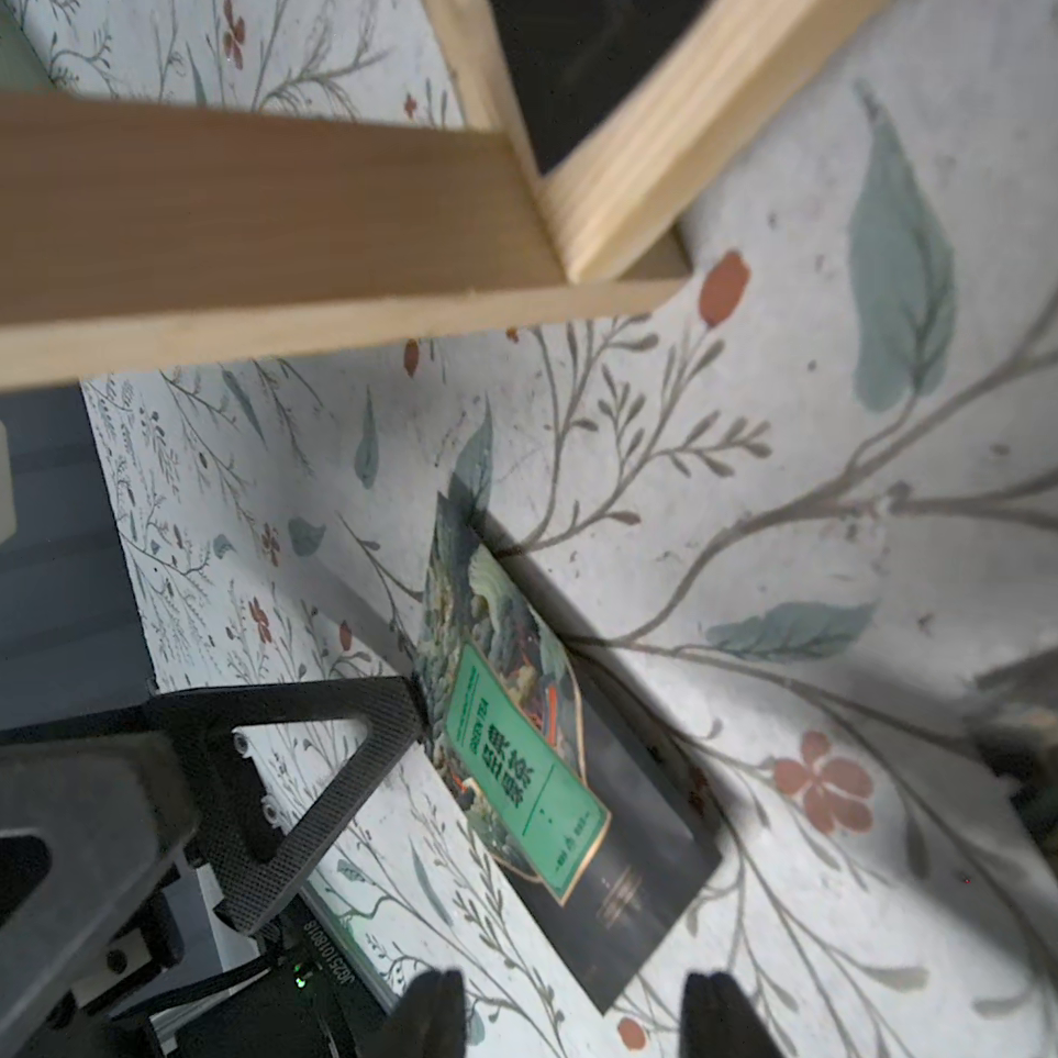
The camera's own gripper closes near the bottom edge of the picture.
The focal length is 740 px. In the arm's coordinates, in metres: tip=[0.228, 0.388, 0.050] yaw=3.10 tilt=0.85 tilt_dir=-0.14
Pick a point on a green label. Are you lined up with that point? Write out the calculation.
Green label: pixel (548, 810)
Going straight down, the gripper lands at: (770, 857)
Offset right in the picture: about -0.050 m
Offset up in the picture: about -0.018 m, after correcting for the viewing angle (in raw pixels, the point is above the landing spot)
Picture right, in the arm's axes = (cos(yaw), sin(yaw)) = (cos(3.10), sin(3.10)) = (-0.999, 0.042)
Picture up, in the arm's axes = (-sin(yaw), cos(yaw)) = (-0.042, -0.999)
Move = offset right * picture right + offset up * picture up = -0.050 * (-0.999, 0.042) + (-0.018) * (-0.042, -0.999) = (0.051, 0.016) m
Target = tip + move = (0.228, 0.388) + (0.051, 0.016) = (0.279, 0.404) m
Length of the move = sqrt(0.051^2 + 0.016^2) = 0.053 m
Lined up (within 0.02 m)? 0.053 >= 0.02, so no
